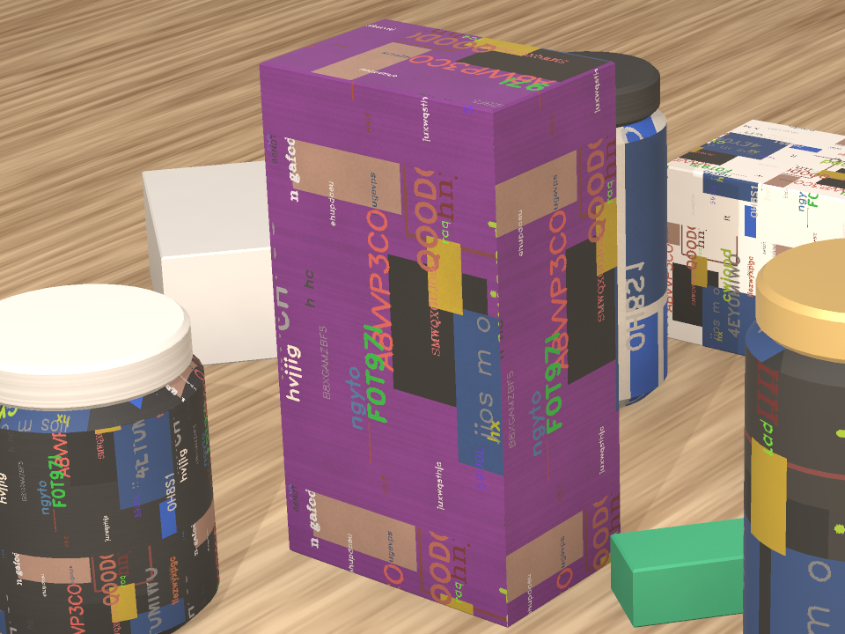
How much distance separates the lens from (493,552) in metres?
0.85

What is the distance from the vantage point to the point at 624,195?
97.9cm

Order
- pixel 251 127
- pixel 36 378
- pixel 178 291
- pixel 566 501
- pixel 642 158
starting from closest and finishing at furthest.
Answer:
1. pixel 36 378
2. pixel 566 501
3. pixel 642 158
4. pixel 178 291
5. pixel 251 127

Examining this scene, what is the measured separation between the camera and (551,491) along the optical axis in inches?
33.81

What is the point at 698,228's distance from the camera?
105.3 centimetres

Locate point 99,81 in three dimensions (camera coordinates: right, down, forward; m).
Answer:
(-0.178, -0.130, 1.456)

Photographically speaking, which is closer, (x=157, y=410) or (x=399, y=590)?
(x=157, y=410)

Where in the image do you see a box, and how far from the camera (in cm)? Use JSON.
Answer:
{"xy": [446, 311], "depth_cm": 83.0}

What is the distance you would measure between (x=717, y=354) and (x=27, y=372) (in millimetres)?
346

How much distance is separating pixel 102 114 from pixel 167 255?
1.183 ft

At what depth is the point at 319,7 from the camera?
158.4 cm

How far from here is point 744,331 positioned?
41.56 inches

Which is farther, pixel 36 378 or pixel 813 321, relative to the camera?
pixel 36 378

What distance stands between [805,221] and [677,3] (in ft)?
1.84

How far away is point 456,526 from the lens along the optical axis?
33.73 inches

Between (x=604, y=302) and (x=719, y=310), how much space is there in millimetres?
209

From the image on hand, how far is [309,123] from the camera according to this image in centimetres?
84.3

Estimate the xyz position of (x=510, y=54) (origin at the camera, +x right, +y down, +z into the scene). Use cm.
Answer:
(2.8, -8.4, 84.7)
